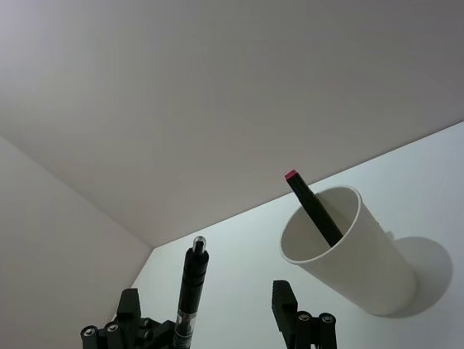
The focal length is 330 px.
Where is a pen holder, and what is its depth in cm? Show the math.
Position in the image: (363, 266)
Edge pixels: (320, 279), (385, 233)
Size in the image = √((385 - 320)² + (279 - 233)²) = 80 px
Real size ≈ 7.0 cm
Depth = focal length × real size / size in the image = 330 × 7.0 / 80 = 28.9 cm
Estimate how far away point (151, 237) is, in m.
0.999
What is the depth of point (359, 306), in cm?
32.2
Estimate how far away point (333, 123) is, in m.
0.476
